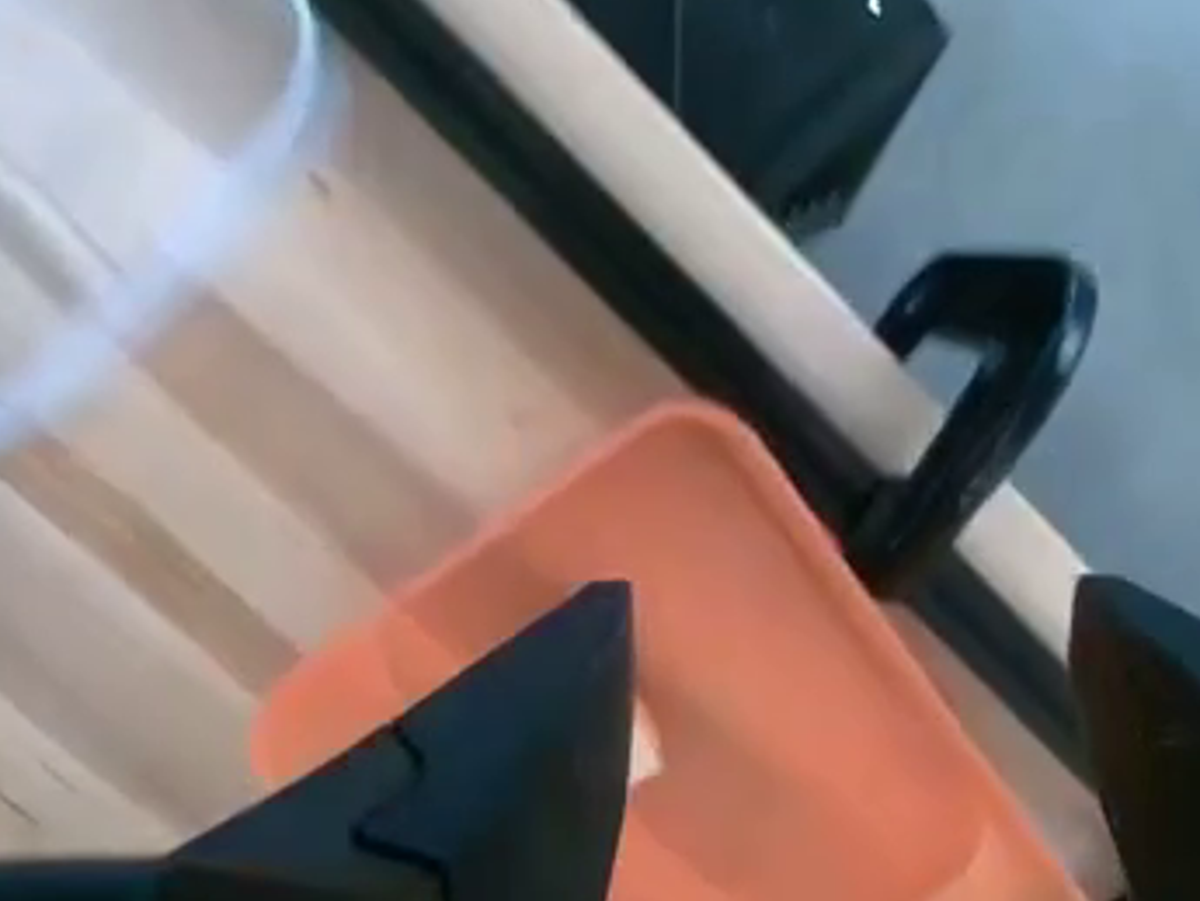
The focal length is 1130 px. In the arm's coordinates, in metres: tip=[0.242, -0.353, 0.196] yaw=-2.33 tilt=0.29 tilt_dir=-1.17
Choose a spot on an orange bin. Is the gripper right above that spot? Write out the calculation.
Orange bin: pixel (666, 669)
Where the gripper would land: (709, 434)
Error right in the picture ≈ -0.011 m
Error up in the picture ≈ -0.067 m
Picture right, in the arm's axes = (cos(yaw), sin(yaw)) = (cos(-2.33), sin(-2.33)) = (-0.688, -0.725)
Picture up, in the arm's axes = (-sin(yaw), cos(yaw)) = (0.725, -0.688)
Move = error right × picture right + error up × picture up = -0.011 × (-0.688, -0.725) + (-0.067) × (0.725, -0.688) = (-0.041, 0.054) m
Target = tip + move = (0.242, -0.353) + (-0.041, 0.054) = (0.201, -0.299) m
Length of the move = √((-0.041)² + 0.054²) = 0.068 m
Lined up (within 0.02 m)? 0.068 ≥ 0.02, so no
